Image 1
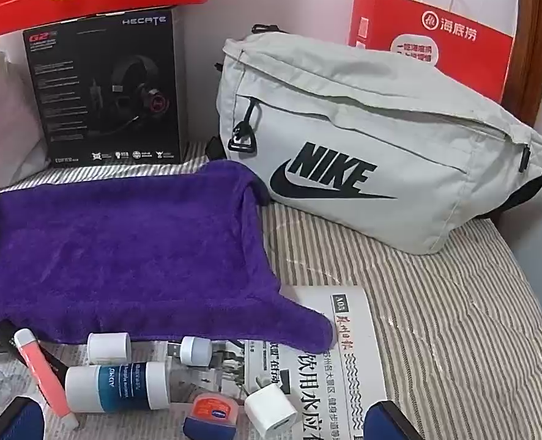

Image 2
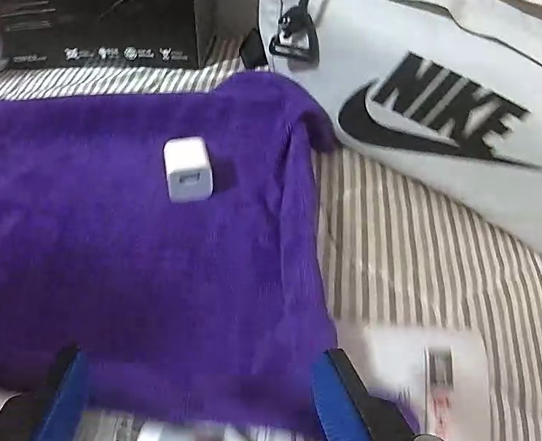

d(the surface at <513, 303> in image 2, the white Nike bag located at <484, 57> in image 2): 146 millimeters
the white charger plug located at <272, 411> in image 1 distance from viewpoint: 231 millimeters
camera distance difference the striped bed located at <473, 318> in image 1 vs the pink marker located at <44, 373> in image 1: 129 millimeters
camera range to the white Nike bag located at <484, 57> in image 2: 229 millimeters
